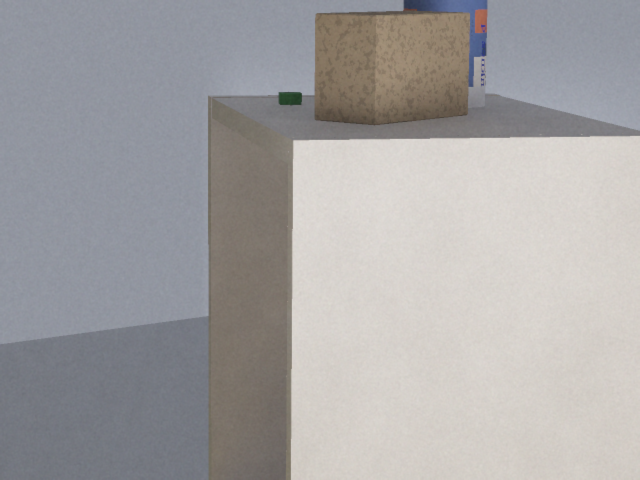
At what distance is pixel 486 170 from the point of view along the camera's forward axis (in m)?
1.038

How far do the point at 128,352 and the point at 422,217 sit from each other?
16.649ft

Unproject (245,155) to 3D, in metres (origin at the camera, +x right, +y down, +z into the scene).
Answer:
(-0.057, -0.065, 1.334)

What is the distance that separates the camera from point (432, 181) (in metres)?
1.032

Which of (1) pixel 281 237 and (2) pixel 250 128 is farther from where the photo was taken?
(1) pixel 281 237

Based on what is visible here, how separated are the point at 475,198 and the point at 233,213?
34.0 cm

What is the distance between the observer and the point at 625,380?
1.079m

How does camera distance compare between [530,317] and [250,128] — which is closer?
[530,317]

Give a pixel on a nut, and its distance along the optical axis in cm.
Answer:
[290,98], 125.9 cm

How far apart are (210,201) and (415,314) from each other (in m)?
0.335

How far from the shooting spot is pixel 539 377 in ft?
3.499

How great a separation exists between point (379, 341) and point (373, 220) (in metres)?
0.074

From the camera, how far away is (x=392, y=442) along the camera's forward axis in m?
1.053

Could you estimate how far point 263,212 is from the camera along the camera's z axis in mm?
1344

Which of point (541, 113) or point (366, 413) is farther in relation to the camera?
point (541, 113)

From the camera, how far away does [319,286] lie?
3.372ft

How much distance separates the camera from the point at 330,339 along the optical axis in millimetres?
1034

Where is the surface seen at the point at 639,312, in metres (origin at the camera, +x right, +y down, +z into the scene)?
(0.198, 0.045, 1.074)
